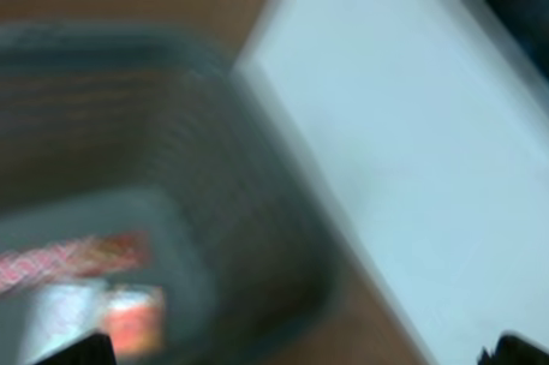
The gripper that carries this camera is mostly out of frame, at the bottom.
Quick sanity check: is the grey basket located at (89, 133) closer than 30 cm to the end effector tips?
no
